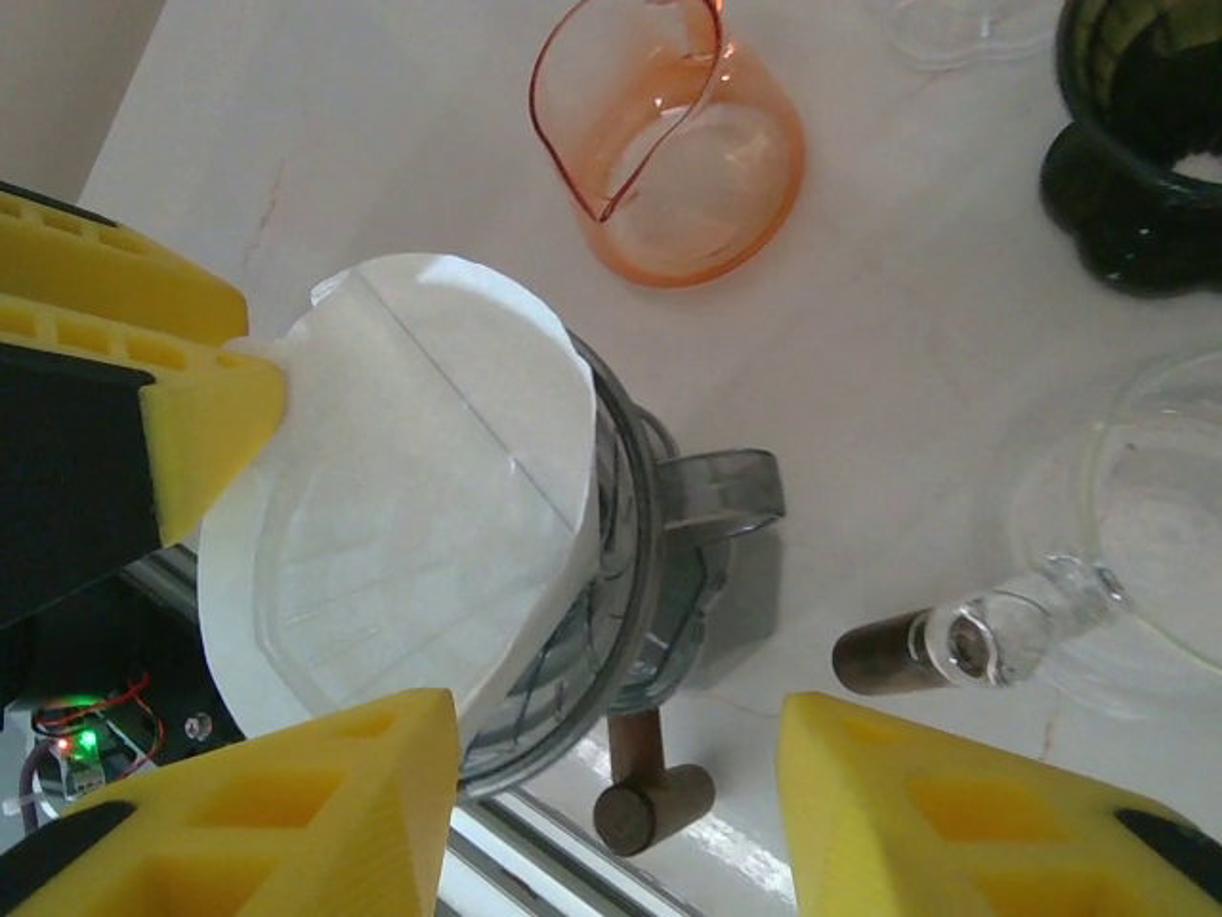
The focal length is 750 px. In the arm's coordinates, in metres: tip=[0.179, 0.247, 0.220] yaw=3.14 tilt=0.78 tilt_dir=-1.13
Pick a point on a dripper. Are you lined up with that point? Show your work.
Dripper: at (640, 574)
Going straight down, the gripper lands at: (833, 659)
Gap right in the picture: about -0.012 m
Gap up in the picture: about 0.021 m
Picture right, in the arm's axes = (cos(yaw), sin(yaw)) = (cos(3.14), sin(3.14)) = (-1.000, 0.002)
Picture up, in the arm's axes = (-sin(yaw), cos(yaw)) = (-0.002, -1.000)
Move = gap right * picture right + gap up * picture up = -0.012 * (-1.000, 0.002) + 0.021 * (-0.002, -1.000) = (0.012, -0.021) m
Goal = tip + move = (0.179, 0.247) + (0.012, -0.021) = (0.191, 0.226) m
Length of the move = sqrt(0.012^2 + (-0.021)^2) = 0.024 m
Lined up (within 0.02 m)? 0.024 >= 0.02, so no
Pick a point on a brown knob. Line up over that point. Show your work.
Brown knob: at (652, 803)
Going straight down, the gripper lands at: (833, 659)
Gap right in the picture: about -0.041 m
Gap up in the picture: about -0.037 m
Picture right, in the arm's axes = (cos(yaw), sin(yaw)) = (cos(3.14), sin(3.14)) = (-1.000, 0.002)
Picture up, in the arm's axes = (-sin(yaw), cos(yaw)) = (-0.002, -1.000)
Move = gap right * picture right + gap up * picture up = -0.041 * (-1.000, 0.002) + (-0.037) * (-0.002, -1.000) = (0.041, 0.037) m
Goal = tip + move = (0.179, 0.247) + (0.041, 0.037) = (0.220, 0.284) m
Length of the move = sqrt(0.041^2 + 0.037^2) = 0.055 m
Lined up before moving (within 0.02 m)? 0.055 >= 0.02, so no
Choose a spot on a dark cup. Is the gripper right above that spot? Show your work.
Dark cup: at (1137, 172)
Going straight down, the gripper lands at: (833, 659)
Gap right in the picture: about 0.097 m
Gap up in the picture: about 0.129 m
Picture right, in the arm's axes = (cos(yaw), sin(yaw)) = (cos(3.14), sin(3.14)) = (-1.000, 0.002)
Picture up, in the arm's axes = (-sin(yaw), cos(yaw)) = (-0.002, -1.000)
Move = gap right * picture right + gap up * picture up = 0.097 * (-1.000, 0.002) + 0.129 * (-0.002, -1.000) = (-0.097, -0.129) m
Goal = tip + move = (0.179, 0.247) + (-0.097, -0.129) = (0.082, 0.118) m
Length of the move = sqrt((-0.097)^2 + (-0.129)^2) = 0.161 m
Lined up (within 0.02 m)? 0.161 >= 0.02, so no
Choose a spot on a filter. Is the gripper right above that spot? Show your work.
Filter: at (409, 497)
Going straight down, the gripper lands at: (833, 659)
Gap right in the picture: about -0.068 m
Gap up in the picture: about 0.040 m
Picture right, in the arm's axes = (cos(yaw), sin(yaw)) = (cos(3.14), sin(3.14)) = (-1.000, 0.002)
Picture up, in the arm's axes = (-sin(yaw), cos(yaw)) = (-0.002, -1.000)
Move = gap right * picture right + gap up * picture up = -0.068 * (-1.000, 0.002) + 0.040 * (-0.002, -1.000) = (0.068, -0.040) m
Goal = tip + move = (0.179, 0.247) + (0.068, -0.040) = (0.247, 0.207) m
Length of the move = sqrt(0.068^2 + (-0.040)^2) = 0.079 m
Lined up (within 0.02 m)? 0.079 >= 0.02, so no
